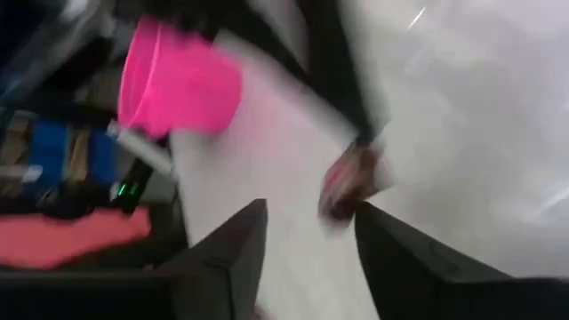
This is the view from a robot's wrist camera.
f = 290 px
Euclidean distance, fingertips → the pink bucket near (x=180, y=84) (cm)?
26 cm.
